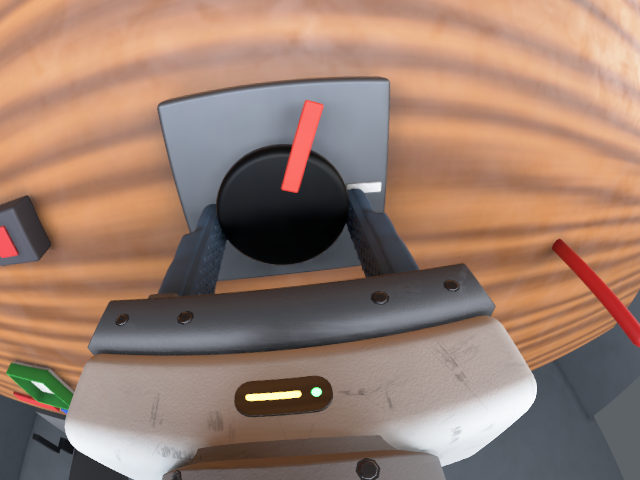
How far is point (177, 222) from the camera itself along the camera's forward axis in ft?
0.61

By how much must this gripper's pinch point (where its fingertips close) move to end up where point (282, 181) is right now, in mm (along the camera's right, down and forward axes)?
(3, -10, -32)

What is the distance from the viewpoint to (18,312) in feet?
0.71

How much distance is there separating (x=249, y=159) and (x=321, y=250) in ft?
0.20

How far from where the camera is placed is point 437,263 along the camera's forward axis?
0.24 metres

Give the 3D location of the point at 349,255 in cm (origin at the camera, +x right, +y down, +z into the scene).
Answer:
(1.9, 1.0, 19.0)

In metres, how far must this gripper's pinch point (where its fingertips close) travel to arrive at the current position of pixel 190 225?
0.06

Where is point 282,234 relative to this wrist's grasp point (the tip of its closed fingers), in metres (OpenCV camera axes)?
(0.001, 0.013, -0.016)

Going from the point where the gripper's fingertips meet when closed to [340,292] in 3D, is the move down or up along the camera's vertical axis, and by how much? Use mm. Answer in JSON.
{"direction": "down", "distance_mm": 29}

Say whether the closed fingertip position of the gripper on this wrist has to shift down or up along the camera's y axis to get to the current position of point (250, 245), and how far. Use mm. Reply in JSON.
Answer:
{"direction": "down", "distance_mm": 19}

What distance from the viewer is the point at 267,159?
4.86 inches

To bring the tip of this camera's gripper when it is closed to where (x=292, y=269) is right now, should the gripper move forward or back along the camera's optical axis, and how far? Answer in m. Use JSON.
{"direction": "forward", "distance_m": 0.029}

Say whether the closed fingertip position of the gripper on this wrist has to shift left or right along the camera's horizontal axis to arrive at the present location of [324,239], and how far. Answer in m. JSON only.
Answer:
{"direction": "right", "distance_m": 0.022}

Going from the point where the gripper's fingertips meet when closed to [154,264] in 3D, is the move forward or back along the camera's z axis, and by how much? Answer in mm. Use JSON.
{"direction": "forward", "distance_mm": 41}

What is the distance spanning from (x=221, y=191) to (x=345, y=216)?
0.200 feet

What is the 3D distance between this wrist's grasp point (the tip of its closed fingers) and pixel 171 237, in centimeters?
9.2

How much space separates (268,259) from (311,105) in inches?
3.20

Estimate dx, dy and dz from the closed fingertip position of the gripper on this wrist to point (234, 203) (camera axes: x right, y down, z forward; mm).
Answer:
(-20, -1, -29)

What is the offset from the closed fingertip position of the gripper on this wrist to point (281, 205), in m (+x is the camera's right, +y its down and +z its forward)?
(0.002, 0.000, -0.025)

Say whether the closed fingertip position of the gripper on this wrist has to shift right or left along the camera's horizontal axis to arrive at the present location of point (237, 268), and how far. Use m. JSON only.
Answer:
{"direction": "left", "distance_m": 0.034}
